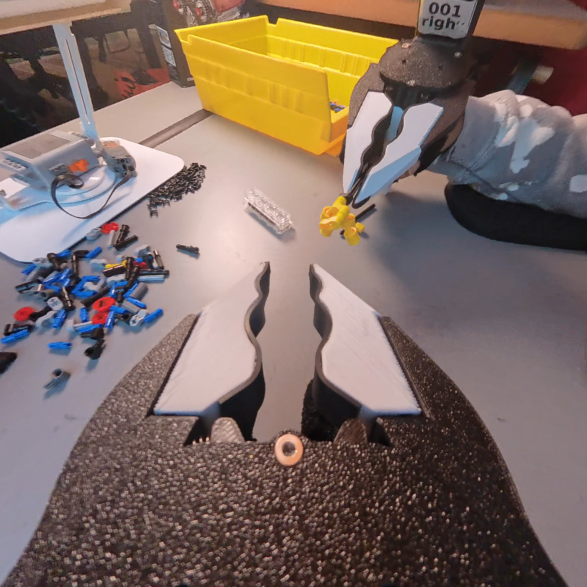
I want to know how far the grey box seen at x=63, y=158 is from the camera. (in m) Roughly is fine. about 0.28 meters
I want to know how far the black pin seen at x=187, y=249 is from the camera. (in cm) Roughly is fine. about 25 centimeters
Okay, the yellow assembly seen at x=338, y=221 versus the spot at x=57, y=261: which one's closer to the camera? the yellow assembly seen at x=338, y=221
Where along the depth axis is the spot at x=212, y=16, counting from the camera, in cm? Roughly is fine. about 47 centimeters
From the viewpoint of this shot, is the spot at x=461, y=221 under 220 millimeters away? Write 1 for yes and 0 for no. 0
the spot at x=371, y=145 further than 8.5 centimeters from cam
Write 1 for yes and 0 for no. 1
